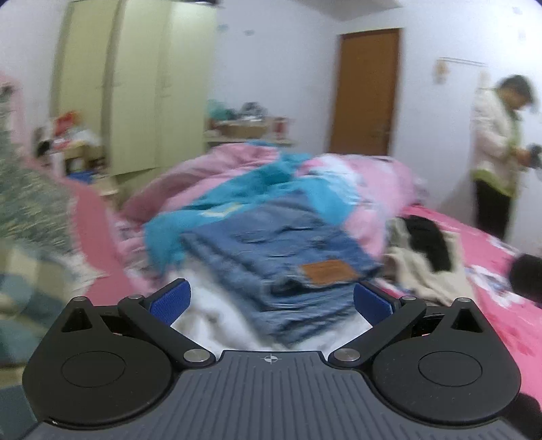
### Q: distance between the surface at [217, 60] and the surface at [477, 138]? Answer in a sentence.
distance from the surface at [217, 60] to the surface at [477, 138] is roughly 76 inches

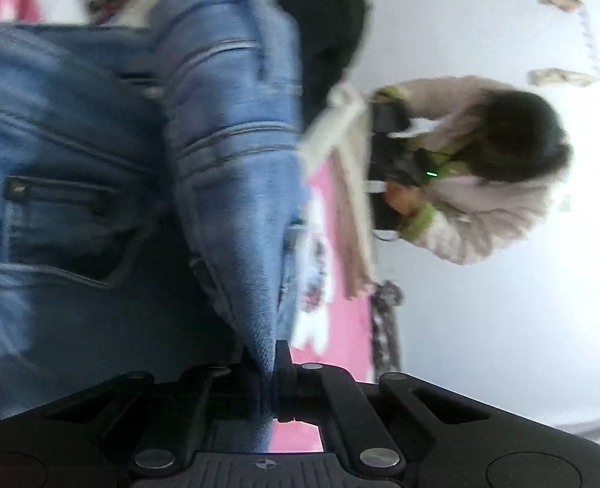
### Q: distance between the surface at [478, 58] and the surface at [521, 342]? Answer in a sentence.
distance from the surface at [478, 58] to the surface at [521, 342] is roughly 56 inches

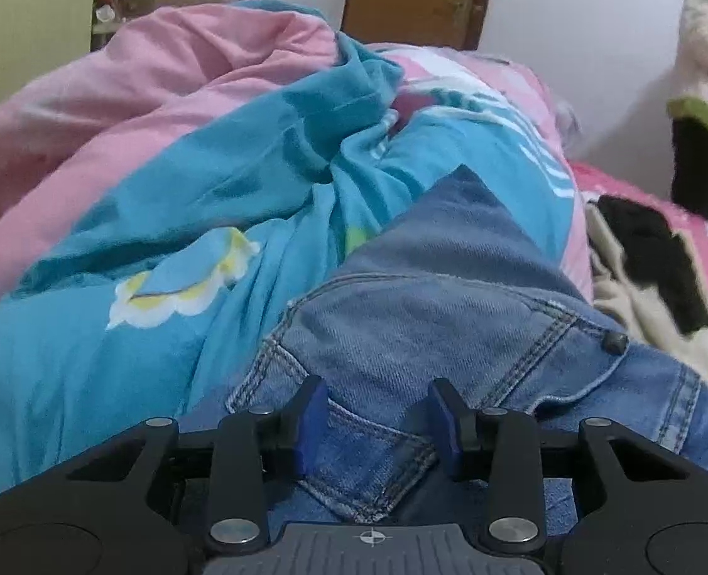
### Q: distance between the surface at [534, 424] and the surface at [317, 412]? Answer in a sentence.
distance from the surface at [534, 424] to the surface at [317, 412] is roughly 2 inches

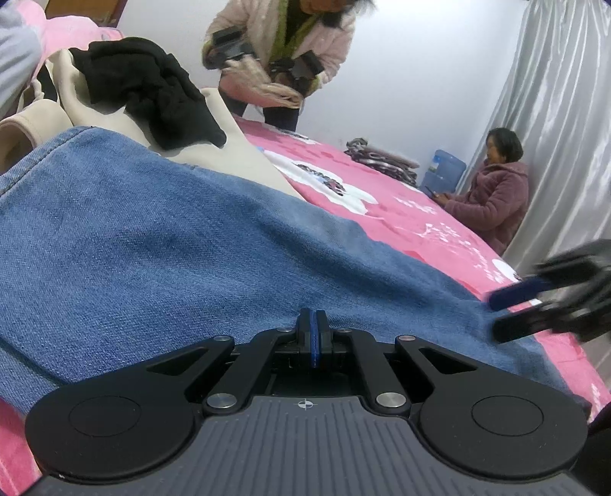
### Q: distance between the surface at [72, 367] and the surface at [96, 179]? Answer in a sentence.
distance from the surface at [72, 367] to the surface at [96, 179] is roughly 3 inches

